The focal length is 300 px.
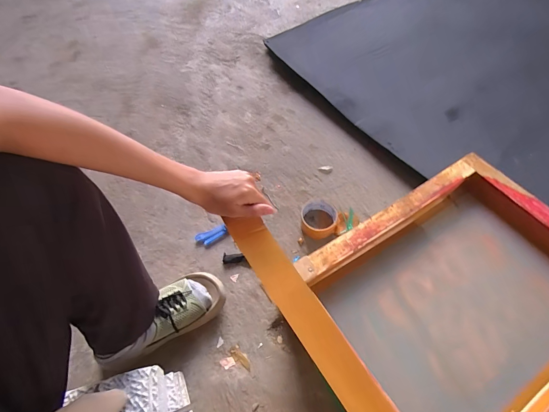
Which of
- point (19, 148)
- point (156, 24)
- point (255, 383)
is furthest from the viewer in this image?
point (156, 24)

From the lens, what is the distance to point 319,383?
585mm

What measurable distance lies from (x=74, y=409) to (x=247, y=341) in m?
0.334

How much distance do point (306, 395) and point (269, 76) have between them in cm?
108.4

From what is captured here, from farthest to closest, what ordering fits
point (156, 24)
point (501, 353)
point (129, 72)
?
point (156, 24), point (129, 72), point (501, 353)

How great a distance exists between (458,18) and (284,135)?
1.166 meters

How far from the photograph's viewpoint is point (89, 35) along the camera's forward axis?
102.6 centimetres

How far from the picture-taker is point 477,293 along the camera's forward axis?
1.802 feet

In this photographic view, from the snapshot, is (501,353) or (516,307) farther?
(516,307)

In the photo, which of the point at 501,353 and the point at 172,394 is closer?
the point at 501,353

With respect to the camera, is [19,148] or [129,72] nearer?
[19,148]

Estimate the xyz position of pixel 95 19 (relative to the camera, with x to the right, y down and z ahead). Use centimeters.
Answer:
(-62.1, -64.6, 106.3)

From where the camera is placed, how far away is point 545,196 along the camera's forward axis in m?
0.918

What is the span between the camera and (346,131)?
1.050m

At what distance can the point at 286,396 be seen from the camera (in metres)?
0.576

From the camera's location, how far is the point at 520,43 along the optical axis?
1.357 metres

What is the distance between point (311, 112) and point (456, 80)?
1.938 feet

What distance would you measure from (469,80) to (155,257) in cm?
128.8

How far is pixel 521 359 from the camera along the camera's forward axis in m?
0.470

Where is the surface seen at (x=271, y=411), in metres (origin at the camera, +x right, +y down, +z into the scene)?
(-0.006, 0.381, 0.561)

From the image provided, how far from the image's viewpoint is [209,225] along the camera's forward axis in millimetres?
764

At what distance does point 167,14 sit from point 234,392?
4.168 ft

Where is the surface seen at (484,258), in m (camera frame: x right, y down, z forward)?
(0.418, 0.104, 0.598)
